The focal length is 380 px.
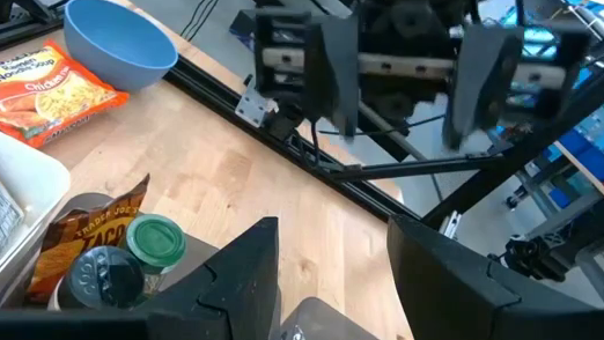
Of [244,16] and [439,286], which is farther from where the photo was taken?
[244,16]

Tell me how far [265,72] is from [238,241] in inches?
6.66

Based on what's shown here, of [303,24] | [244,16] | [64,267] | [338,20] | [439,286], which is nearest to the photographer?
[439,286]

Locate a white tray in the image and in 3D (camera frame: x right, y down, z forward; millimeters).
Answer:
(32, 186), at (-219, 14, 300)

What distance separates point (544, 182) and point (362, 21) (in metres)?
5.35

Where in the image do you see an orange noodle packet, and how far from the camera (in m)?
[27, 88], 0.384 m

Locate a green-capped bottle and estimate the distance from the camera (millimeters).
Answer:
(160,238), 267 millimeters

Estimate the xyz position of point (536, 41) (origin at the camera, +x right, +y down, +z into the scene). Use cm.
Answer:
(12.8, -7.1, 20.4)

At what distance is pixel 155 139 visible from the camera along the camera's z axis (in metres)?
0.50

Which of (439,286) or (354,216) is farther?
(354,216)

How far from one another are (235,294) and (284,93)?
7.73 inches

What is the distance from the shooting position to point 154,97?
22.21 inches

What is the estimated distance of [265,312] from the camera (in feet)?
0.28

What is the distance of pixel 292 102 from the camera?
24.9cm

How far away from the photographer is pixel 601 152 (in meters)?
3.64

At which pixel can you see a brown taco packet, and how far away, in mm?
[96,228], 246 mm

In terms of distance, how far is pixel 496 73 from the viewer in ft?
0.62

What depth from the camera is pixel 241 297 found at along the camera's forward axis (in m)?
0.07

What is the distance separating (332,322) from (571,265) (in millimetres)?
659

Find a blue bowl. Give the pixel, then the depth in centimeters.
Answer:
(120,36), 54.6 centimeters

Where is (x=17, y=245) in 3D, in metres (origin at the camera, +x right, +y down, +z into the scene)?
(-0.180, 0.048, 0.234)

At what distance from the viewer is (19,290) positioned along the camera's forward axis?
0.24 m
